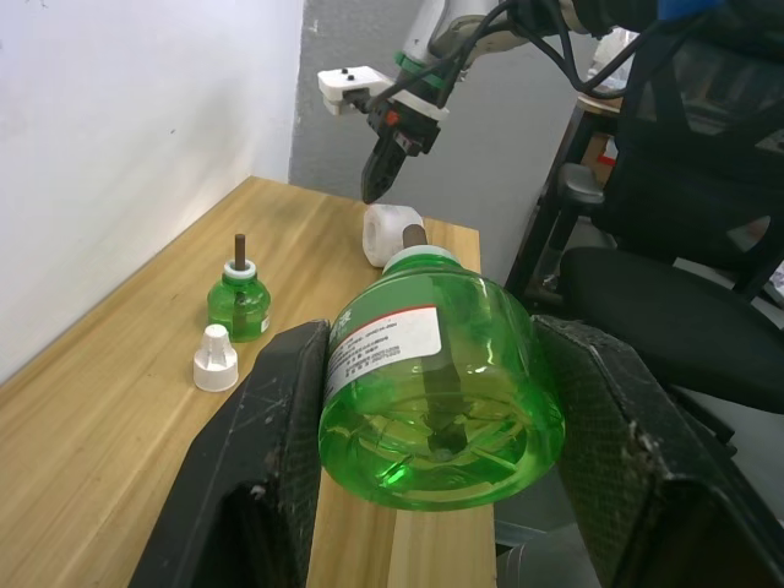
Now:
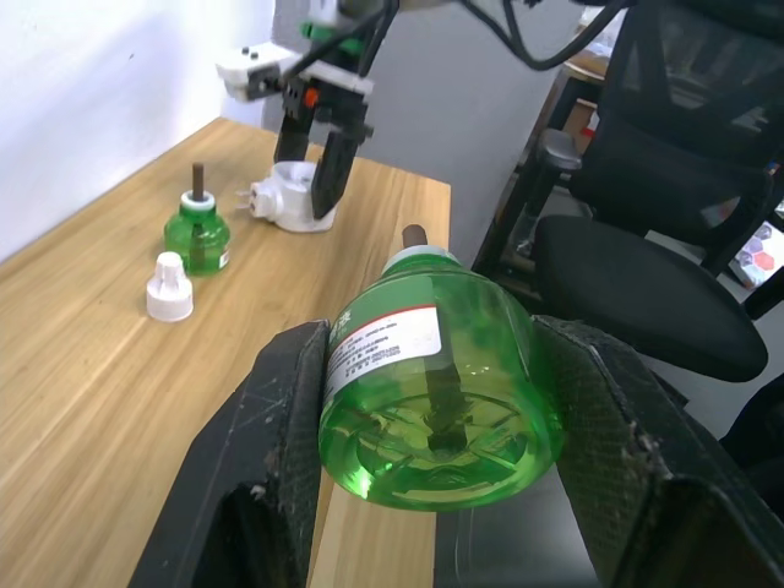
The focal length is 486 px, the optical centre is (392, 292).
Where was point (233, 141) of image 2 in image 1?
[264, 199]
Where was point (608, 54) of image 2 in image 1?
[621, 87]
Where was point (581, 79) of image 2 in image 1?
[596, 112]
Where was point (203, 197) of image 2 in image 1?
[245, 266]
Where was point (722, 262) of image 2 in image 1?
[756, 286]
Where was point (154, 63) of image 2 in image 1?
[191, 134]
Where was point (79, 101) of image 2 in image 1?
[124, 178]
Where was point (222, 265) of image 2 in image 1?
[263, 330]
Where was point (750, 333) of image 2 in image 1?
out of view
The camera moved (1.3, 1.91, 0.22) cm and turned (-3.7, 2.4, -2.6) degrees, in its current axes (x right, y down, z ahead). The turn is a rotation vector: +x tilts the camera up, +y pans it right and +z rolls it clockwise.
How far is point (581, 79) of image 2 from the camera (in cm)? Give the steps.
Same point in image 1: (596, 112)
Lens distortion: small
Without the rotation = (596, 112) rotated by (3.7, -2.4, 2.6) degrees = (586, 88)
Shift in y = 88 - 79 = 9 px, too small to triangulate
Depth ≈ 109.7 cm
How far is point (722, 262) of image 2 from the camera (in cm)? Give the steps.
Same point in image 1: (756, 286)
Lens distortion: small
Without the rotation = (756, 286) rotated by (3.7, -2.4, 2.6) degrees = (726, 271)
Shift in y = 271 - 262 = 9 px, too small to triangulate
Depth ≈ 112.8 cm
